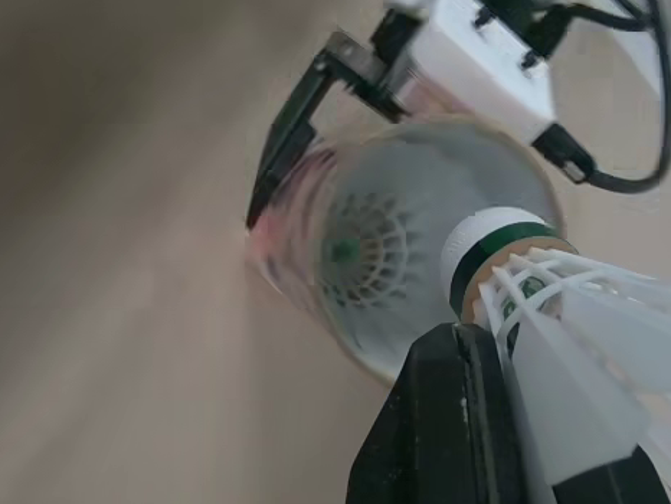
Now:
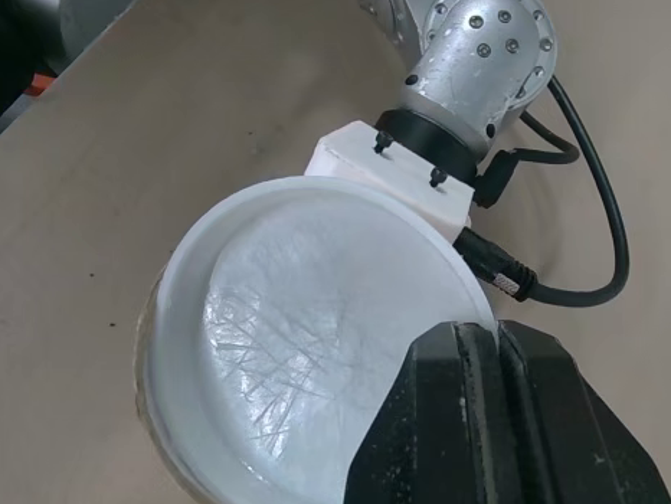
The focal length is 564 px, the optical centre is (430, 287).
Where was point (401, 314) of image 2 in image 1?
[479, 226]
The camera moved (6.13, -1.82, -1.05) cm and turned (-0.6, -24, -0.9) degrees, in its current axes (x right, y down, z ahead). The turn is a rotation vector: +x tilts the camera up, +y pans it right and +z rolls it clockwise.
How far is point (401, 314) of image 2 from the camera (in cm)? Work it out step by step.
In image 1: (479, 226)
Lens distortion: small
Without the rotation = (479, 226) rotated by (0.6, 24, 0.9) degrees = (744, 214)
Parallax in x = 744 - 401 = 343 px
Pixels from centre = 744 - 430 = 314 px
Depth = (focal length * move right - pixels from centre * move ahead) / parallax = (564 * 6.13 - 314 * (-1.05)) / 343 = (3457.32 - (-329.7)) / 343 = 3787.02 / 343 = 11.0 cm
